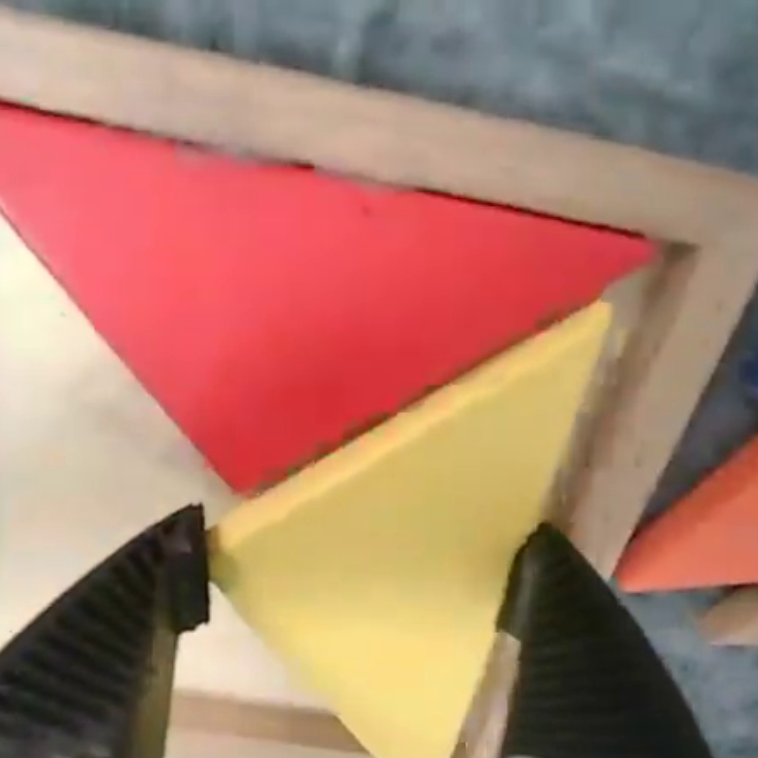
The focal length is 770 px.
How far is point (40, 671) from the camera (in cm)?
8.9
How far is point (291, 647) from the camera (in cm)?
12.0
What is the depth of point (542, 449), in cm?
11.0
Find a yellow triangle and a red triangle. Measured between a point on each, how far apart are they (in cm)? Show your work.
Yellow triangle: pixel (368, 562), depth: about 11.4 cm
Red triangle: pixel (284, 305), depth: about 10.3 cm
Offset across the image: about 3.8 cm
Depth offset = 11.4 - 10.3 = 1.1 cm
Total distance = sqrt(offset across the image^2 + depth offset^2) = sqrt(3.8^2 + 1.1^2) = 4.0 cm
